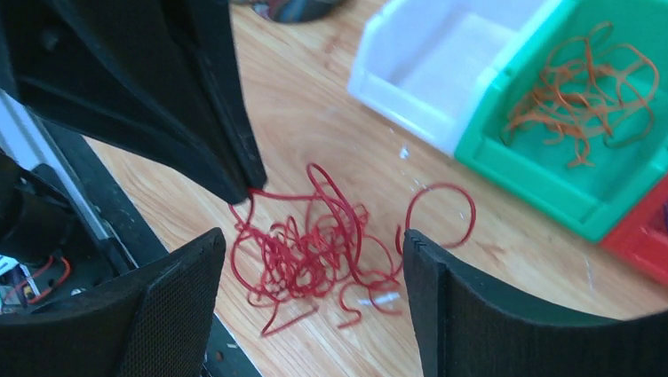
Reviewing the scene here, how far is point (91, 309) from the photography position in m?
0.070

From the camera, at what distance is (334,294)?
1.056 ft

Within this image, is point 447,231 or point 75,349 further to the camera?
point 447,231

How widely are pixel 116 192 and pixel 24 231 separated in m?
0.095

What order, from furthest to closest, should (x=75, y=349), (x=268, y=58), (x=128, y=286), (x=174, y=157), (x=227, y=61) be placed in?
(x=268, y=58) → (x=174, y=157) → (x=227, y=61) → (x=128, y=286) → (x=75, y=349)

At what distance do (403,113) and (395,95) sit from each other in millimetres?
17

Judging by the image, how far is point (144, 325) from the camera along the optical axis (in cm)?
8.3

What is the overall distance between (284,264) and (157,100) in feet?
0.852

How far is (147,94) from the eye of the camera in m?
0.093

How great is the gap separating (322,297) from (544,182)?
0.641ft

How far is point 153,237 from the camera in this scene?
0.386m

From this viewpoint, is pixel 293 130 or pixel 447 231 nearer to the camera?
pixel 447 231

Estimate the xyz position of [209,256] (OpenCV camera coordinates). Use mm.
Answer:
(-42, 23, 127)

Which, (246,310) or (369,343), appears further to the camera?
(246,310)

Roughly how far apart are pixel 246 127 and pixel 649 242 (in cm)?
27.2

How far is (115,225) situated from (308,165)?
0.218 metres

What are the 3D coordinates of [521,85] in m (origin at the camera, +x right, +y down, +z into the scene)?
(0.154, -0.085, 0.314)

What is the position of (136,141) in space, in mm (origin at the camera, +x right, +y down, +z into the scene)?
(-70, -17, 134)

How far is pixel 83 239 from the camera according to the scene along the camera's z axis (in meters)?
0.387

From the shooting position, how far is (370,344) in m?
0.300

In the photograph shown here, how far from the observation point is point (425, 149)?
36.1 centimetres

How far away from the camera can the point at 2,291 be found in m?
0.389

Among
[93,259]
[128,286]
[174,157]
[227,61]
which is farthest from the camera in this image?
[93,259]
